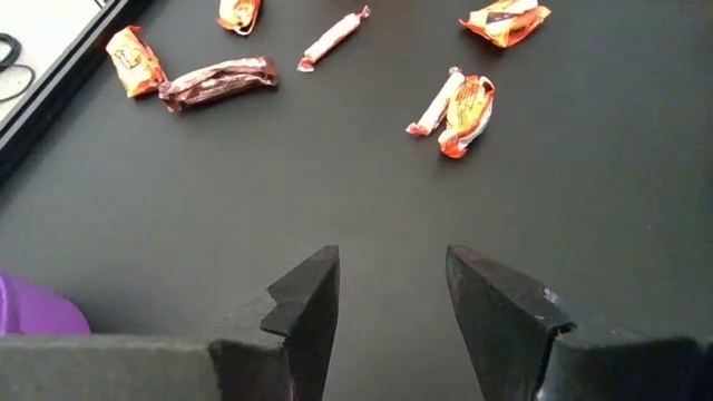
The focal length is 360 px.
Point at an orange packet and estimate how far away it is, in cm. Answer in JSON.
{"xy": [135, 60], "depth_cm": 31.7}
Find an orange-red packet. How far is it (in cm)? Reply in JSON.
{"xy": [241, 20], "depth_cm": 34.3}
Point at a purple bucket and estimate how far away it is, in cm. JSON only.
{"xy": [38, 312], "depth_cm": 19.1}
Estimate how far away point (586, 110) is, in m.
0.297
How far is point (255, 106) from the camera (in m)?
0.313
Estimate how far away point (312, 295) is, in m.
0.072
